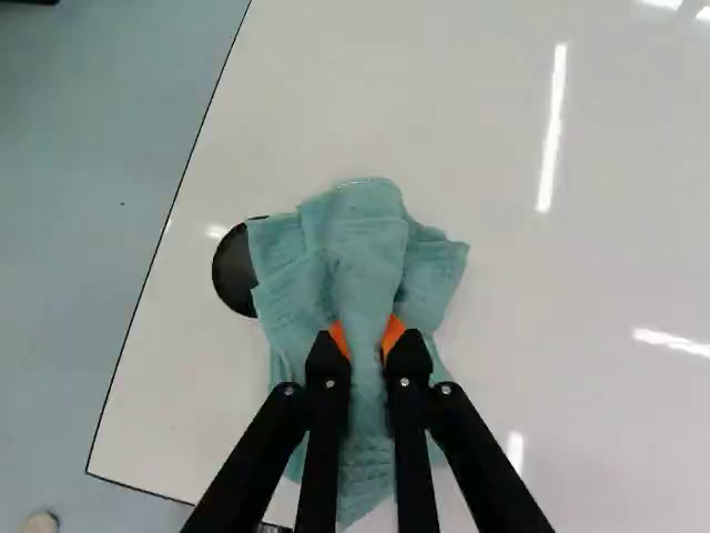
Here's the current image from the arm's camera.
The depth at the point at (x=87, y=233) is 1.007 m.
Comparing the point at (x=524, y=496) with the point at (x=439, y=329), the nearer to the camera is the point at (x=524, y=496).
Of the point at (x=66, y=420) and the point at (x=336, y=19), the one in front from the camera's view is the point at (x=336, y=19).
Along the camera's viewing axis, the point at (x=117, y=54) is 1.181 m out.
The point at (x=188, y=329) appears at a camera distance of 0.215 m.
Measured in 3D, the distance from the point at (x=524, y=496) to the point at (x=336, y=19) is 0.404 m.
